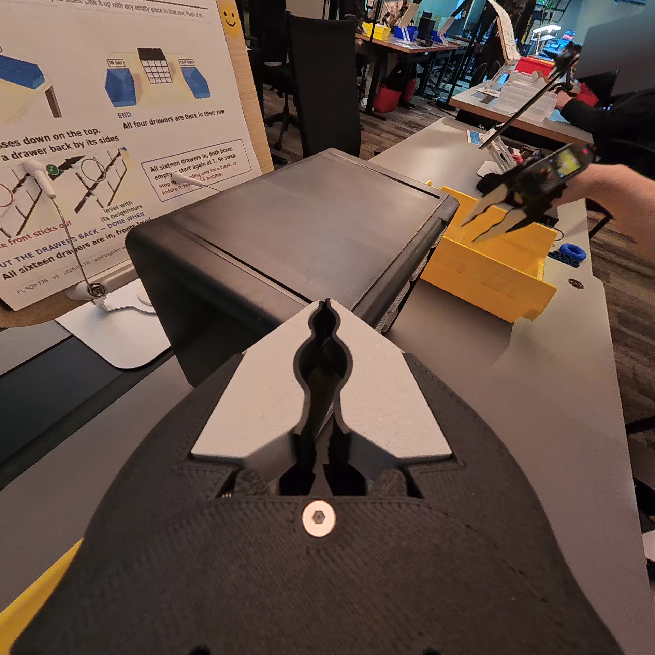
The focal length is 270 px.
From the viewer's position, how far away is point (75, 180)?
0.704 ft

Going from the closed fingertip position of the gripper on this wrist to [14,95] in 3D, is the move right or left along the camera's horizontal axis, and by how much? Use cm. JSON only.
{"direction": "left", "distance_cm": 20.4}

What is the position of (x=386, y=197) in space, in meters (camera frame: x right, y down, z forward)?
(0.055, -0.120, 0.255)

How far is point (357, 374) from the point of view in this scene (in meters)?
0.087

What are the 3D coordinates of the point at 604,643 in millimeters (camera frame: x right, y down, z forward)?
(41, 46, 40)

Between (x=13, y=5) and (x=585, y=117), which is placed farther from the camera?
(x=585, y=117)

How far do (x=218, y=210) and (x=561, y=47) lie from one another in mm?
6691

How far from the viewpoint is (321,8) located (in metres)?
2.805

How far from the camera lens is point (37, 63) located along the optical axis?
0.604ft

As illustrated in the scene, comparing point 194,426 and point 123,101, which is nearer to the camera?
point 194,426

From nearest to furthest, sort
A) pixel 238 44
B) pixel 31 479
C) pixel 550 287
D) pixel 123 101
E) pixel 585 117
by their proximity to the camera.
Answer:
pixel 123 101, pixel 31 479, pixel 238 44, pixel 550 287, pixel 585 117

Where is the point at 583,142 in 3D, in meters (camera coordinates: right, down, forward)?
(1.275, -0.921, 1.367)

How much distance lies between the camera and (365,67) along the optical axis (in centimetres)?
343.8

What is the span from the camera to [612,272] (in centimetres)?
216.1

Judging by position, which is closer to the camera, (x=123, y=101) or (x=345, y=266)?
(x=345, y=266)

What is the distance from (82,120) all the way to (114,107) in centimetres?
2.8

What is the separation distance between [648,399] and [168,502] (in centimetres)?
217.0

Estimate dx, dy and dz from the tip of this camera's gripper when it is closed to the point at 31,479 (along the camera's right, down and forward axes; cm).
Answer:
(-27.2, 15.5, 10.1)

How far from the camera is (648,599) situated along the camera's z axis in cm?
27.5

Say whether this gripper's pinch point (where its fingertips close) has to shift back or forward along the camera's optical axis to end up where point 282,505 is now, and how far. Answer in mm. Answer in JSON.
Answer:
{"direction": "back", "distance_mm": 101}

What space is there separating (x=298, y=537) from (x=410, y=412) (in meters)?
0.041

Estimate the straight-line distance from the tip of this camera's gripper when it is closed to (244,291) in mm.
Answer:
46

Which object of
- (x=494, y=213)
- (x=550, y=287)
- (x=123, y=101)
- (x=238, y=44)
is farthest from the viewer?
(x=494, y=213)

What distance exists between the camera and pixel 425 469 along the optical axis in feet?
0.203

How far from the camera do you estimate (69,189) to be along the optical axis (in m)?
0.213

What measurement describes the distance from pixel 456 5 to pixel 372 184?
6.706m

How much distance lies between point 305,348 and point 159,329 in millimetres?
350
